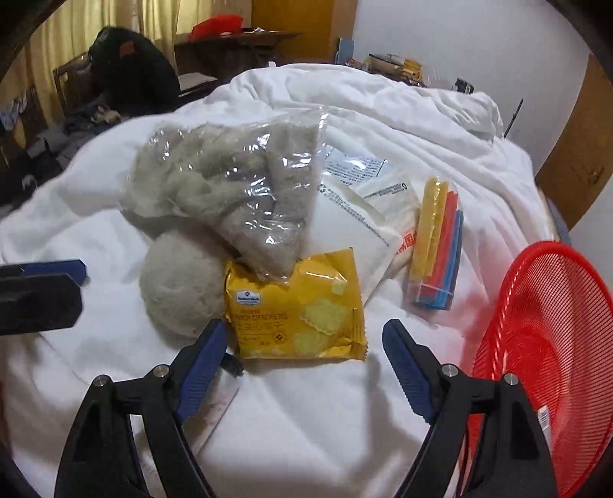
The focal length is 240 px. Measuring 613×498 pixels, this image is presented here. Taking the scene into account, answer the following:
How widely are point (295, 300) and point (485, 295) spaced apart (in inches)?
8.52

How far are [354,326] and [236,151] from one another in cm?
12.1

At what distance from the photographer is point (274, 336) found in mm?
117

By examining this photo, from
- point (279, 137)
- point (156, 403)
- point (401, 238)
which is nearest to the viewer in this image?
point (156, 403)

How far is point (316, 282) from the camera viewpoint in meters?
0.12

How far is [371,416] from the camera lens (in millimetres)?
108

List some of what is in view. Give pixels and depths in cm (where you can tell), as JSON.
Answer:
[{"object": "ball", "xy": [179, 290], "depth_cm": 11.4}, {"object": "red mesh basket", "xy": [543, 345]}, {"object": "yellow cracker packet", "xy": [295, 306], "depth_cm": 11.3}, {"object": "white flat packet", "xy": [368, 214], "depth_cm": 14.5}]

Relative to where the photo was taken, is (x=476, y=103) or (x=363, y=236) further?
(x=476, y=103)

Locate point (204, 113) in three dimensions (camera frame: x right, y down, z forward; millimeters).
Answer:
(-203, -289, 377)

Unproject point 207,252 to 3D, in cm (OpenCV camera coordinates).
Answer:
(-5.5, -0.3, 12.5)

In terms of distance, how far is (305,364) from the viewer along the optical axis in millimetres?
126

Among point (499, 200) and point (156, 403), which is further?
point (499, 200)

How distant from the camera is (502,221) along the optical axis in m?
0.23

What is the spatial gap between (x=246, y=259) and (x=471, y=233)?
212mm

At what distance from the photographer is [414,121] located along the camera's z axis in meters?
0.40

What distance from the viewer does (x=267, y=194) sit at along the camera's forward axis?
117 mm

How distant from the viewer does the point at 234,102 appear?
1.329 feet

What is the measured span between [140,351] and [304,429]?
112 mm
